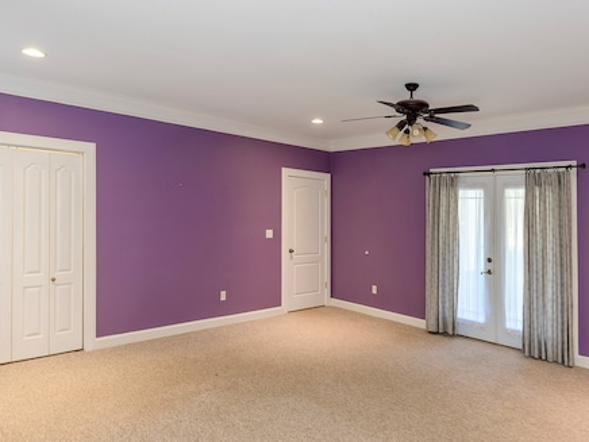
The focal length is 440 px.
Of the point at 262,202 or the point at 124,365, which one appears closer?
the point at 124,365

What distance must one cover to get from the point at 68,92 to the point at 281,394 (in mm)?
3710

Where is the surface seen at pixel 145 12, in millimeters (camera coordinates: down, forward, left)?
(-1286, 2834, 921)

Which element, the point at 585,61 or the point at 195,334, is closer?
the point at 585,61

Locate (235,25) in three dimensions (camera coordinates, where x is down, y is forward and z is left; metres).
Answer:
(-1.28, 2.95, 0.38)

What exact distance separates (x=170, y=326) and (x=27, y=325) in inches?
60.3

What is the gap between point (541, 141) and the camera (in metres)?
4.91

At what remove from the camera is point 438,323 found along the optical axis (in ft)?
18.6

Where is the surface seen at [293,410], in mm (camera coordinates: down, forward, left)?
(1519, 3428, 2)

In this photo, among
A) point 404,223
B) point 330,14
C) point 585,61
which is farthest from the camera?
point 404,223

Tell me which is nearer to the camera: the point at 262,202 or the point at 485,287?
the point at 485,287

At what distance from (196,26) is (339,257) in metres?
4.88

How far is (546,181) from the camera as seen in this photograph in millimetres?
4708

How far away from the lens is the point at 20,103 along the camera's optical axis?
4.50 meters

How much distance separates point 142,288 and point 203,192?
145cm

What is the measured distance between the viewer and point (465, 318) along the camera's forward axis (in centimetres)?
555

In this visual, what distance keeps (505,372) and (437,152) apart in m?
2.97

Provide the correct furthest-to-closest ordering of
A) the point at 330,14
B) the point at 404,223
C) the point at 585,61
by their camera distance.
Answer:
the point at 404,223 > the point at 585,61 > the point at 330,14

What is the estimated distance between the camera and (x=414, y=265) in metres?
6.15

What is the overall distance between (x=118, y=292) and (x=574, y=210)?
203 inches

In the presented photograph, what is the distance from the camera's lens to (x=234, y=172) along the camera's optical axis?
619 cm

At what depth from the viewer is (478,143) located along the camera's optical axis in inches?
216

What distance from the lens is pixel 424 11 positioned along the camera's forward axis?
267 centimetres
